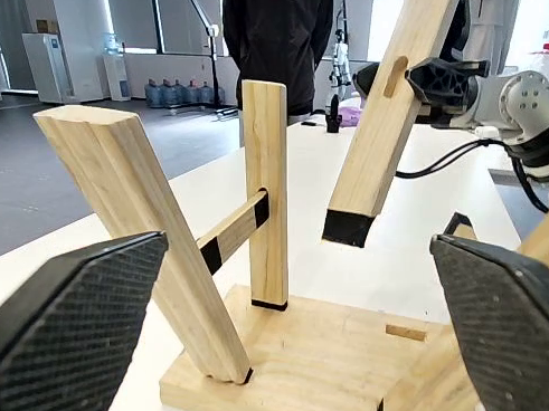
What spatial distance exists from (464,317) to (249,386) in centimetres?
22.4

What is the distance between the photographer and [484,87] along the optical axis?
0.300 metres

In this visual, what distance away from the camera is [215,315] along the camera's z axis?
0.218 metres

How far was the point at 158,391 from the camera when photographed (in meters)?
0.286

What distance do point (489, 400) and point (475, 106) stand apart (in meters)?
0.301

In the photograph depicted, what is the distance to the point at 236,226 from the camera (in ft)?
0.863

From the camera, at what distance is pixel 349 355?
281 mm

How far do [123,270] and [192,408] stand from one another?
0.233m

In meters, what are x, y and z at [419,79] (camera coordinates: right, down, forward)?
(0.105, -0.090, 0.242)

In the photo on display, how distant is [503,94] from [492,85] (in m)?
0.015

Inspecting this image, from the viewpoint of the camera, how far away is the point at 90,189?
0.469ft

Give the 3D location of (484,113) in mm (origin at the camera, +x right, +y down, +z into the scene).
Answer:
(199, -87, 310)

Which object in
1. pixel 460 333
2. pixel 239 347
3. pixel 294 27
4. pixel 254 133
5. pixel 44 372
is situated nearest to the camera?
pixel 44 372

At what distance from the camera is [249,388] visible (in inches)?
10.10

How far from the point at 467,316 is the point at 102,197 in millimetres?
136

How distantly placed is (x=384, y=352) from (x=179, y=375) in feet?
0.563

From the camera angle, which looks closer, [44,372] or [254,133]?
[44,372]

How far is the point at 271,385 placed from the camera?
25.7 cm

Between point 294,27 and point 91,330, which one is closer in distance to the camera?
point 91,330

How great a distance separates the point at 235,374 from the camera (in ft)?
0.821

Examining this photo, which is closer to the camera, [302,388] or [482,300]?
[482,300]

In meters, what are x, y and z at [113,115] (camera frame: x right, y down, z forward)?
(-0.062, -0.035, 0.142)

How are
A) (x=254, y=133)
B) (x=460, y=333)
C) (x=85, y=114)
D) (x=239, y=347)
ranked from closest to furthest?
(x=460, y=333) < (x=85, y=114) < (x=239, y=347) < (x=254, y=133)
